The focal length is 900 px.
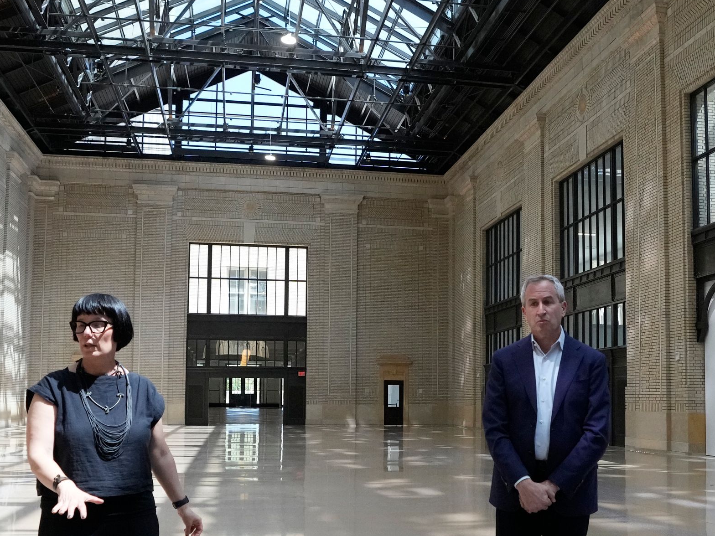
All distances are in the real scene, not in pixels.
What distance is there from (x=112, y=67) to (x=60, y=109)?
360 centimetres

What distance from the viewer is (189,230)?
35405 mm

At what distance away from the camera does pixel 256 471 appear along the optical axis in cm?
1412

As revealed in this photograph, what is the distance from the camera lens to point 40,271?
34.2 metres

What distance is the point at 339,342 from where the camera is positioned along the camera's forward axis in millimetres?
35587

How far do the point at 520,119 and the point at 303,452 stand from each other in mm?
13770

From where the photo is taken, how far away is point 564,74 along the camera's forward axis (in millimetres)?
24568

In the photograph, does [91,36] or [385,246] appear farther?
[385,246]

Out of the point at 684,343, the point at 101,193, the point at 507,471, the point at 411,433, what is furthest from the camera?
the point at 101,193

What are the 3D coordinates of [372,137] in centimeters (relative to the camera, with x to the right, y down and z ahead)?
(61, -473, 3404)

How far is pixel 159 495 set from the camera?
397 inches

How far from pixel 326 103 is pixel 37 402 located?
3087 centimetres

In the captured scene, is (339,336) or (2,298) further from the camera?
(339,336)

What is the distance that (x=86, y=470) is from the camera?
2.90 metres

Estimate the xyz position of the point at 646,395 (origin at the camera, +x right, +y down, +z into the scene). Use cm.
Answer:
(627, 278, 1914)

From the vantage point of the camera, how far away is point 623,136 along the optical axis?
21246mm

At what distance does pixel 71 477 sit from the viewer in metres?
2.92

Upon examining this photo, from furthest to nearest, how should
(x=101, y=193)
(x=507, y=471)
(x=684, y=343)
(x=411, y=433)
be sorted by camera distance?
1. (x=101, y=193)
2. (x=411, y=433)
3. (x=684, y=343)
4. (x=507, y=471)

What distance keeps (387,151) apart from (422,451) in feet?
58.2

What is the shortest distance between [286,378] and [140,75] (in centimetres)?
1230

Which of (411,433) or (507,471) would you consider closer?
(507,471)

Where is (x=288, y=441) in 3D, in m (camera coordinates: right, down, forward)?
(-1.82, 4.69, 23.95)

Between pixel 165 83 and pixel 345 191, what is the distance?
787 centimetres
